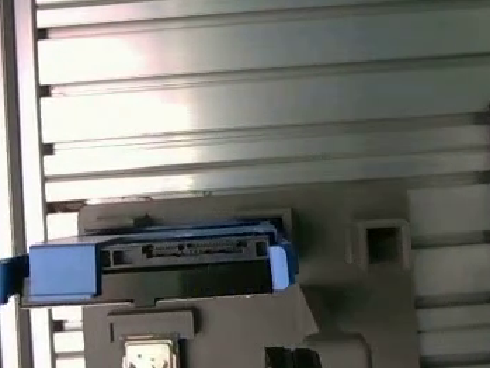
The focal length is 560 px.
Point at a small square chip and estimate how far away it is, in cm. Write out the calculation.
Location: (149, 367)
Endpoints: (121, 365), (180, 363)
Apparent size = √((180 − 121)² + (365 − 363)²) = 59 px
Actual size ≈ 3.7 cm
Distance from the camera = focal length × actual size ÷ apparent size = 560 × 3.7 ÷ 59 = 35.1 cm
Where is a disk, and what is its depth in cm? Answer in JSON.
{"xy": [157, 267], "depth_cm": 21.8}
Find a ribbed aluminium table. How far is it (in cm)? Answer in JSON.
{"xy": [254, 25], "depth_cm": 37.6}
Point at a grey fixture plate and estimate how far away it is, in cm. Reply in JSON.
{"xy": [367, 306], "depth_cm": 36.1}
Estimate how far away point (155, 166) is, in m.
0.373
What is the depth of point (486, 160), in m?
0.369
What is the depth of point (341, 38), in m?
0.374
